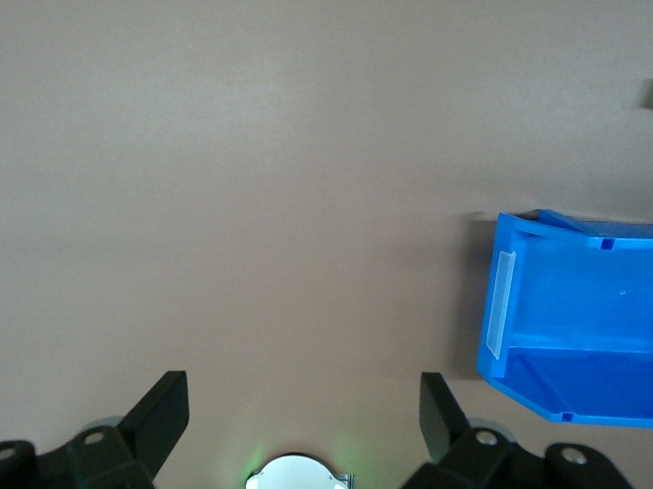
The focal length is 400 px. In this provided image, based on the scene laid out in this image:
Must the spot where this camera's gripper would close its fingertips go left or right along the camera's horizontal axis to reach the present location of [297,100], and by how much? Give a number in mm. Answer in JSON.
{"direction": "left", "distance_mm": 34}

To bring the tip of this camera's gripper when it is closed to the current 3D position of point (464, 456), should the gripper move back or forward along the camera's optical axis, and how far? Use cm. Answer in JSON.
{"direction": "back", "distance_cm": 6.7}

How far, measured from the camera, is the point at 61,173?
596 millimetres

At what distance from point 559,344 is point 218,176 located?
0.58 m

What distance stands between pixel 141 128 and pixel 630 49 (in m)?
0.66

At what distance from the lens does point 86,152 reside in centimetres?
58.3

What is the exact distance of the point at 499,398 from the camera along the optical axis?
0.65 m

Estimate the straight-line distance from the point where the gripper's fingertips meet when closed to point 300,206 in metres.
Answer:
0.44

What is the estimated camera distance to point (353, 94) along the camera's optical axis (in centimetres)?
53.2

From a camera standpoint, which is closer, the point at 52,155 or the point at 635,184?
the point at 635,184

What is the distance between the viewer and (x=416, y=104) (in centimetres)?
52.9

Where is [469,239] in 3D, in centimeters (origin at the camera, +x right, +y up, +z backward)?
(20.5, 1.3, -57.6)

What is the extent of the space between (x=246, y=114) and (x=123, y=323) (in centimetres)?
40.4

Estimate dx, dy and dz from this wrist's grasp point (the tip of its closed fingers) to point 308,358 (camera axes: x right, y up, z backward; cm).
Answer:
(-2.4, -11.8, -48.7)

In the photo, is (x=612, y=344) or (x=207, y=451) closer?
(x=612, y=344)

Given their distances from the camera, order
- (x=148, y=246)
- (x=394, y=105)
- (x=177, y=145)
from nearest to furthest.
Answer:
(x=394, y=105)
(x=177, y=145)
(x=148, y=246)

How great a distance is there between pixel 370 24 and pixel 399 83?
0.08m

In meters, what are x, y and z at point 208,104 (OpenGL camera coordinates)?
(-0.169, 0.202, -0.551)

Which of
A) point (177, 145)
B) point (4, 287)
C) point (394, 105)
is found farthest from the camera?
point (4, 287)

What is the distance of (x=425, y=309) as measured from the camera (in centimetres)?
61.2

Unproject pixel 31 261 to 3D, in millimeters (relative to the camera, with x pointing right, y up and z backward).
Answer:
(-488, -21, -641)

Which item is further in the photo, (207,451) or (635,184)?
(207,451)

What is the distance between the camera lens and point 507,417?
0.65 metres

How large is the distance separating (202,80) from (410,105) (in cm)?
28.7

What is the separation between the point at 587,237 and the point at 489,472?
41.8cm

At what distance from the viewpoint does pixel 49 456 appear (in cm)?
10.4

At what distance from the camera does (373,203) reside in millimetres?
572
